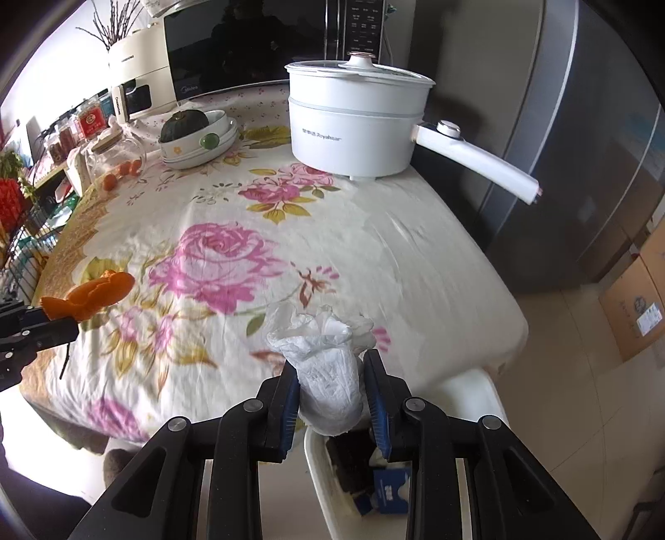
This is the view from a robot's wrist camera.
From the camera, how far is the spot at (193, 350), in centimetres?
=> About 20.8 cm.
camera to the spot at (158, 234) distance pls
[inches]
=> Somewhere near 11.9 in.
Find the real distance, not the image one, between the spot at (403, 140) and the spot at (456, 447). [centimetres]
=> The distance is about 37.9 cm.
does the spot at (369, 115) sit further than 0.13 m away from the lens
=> yes
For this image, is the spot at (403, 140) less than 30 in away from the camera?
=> yes
